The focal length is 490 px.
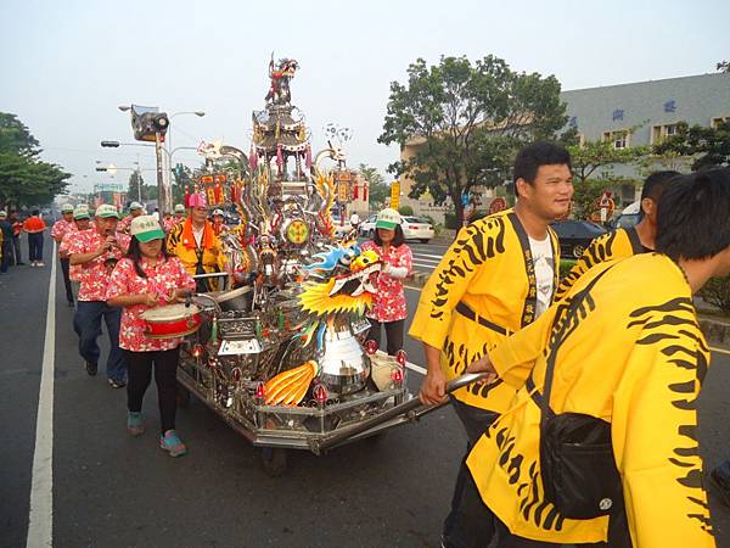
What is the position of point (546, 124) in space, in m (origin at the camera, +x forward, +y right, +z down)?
(23.66, 8.82, -7.22)

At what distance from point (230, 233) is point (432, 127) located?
21.2 m

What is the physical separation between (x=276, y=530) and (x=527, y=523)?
5.93 feet

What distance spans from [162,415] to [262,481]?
973 mm

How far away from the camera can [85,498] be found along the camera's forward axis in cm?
308

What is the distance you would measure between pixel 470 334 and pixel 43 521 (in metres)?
2.69

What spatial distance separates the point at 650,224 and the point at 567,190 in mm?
803

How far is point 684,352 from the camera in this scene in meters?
1.15

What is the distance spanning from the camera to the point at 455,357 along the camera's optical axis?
2277 millimetres

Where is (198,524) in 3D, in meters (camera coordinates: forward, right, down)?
(2.84, -0.97, 1.45)

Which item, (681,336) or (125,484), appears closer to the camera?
(681,336)

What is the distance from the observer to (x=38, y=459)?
355 cm

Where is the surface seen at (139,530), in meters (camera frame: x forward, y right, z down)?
(2.79, -1.29, 1.46)

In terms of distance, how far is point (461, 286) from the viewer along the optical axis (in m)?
2.14

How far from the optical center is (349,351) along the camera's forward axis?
11.3 feet

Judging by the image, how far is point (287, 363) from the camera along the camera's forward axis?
12.1ft

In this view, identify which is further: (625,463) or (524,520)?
(524,520)

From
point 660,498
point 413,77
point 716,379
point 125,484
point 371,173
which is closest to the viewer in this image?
point 660,498

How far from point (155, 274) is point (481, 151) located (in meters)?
22.2

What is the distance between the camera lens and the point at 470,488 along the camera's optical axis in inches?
77.0

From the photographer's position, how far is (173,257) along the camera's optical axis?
12.4ft

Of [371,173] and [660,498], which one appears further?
[371,173]

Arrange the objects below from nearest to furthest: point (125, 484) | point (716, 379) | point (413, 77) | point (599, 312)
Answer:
point (599, 312) < point (125, 484) < point (716, 379) < point (413, 77)
